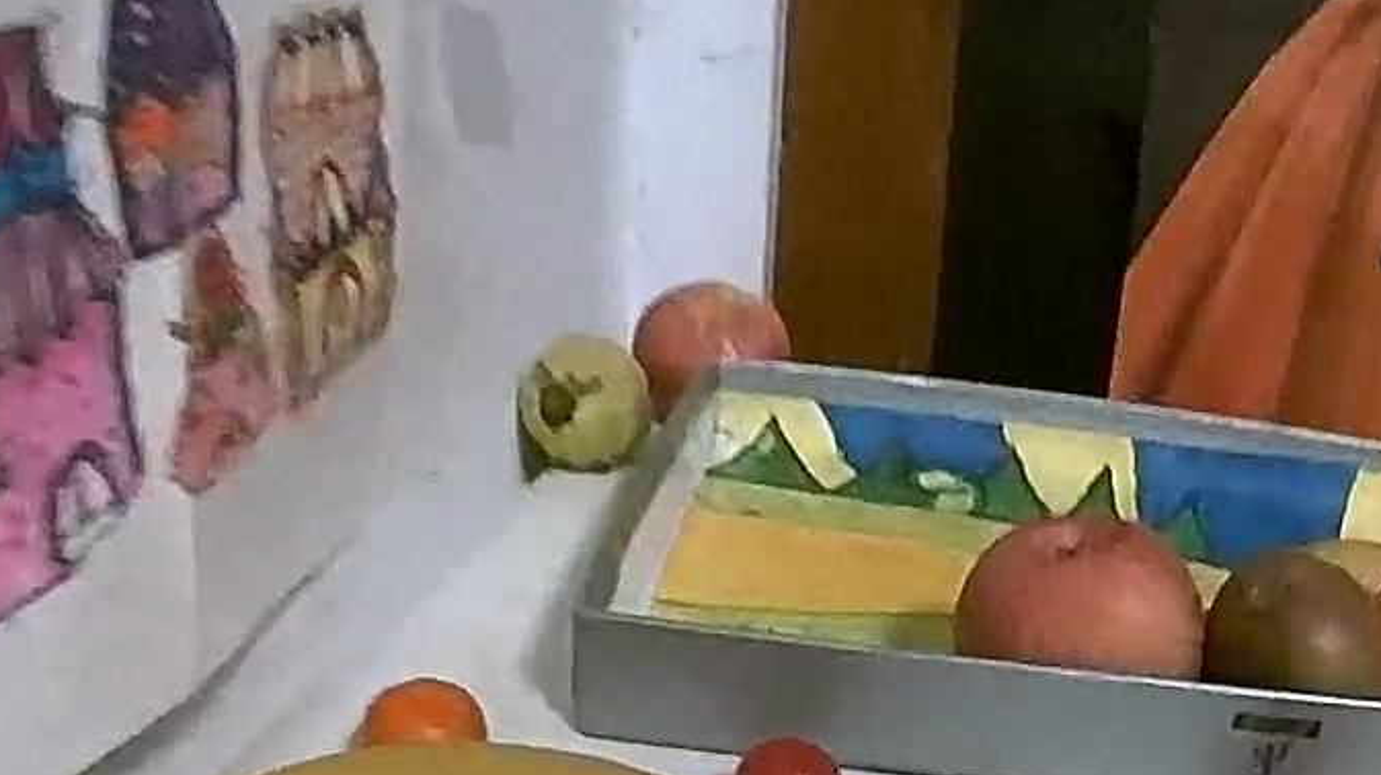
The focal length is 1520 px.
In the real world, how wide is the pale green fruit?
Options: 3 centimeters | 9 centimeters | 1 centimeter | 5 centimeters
5 centimeters
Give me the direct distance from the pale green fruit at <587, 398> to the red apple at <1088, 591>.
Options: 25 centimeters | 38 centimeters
25 centimeters
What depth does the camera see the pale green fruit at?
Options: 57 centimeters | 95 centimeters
57 centimeters
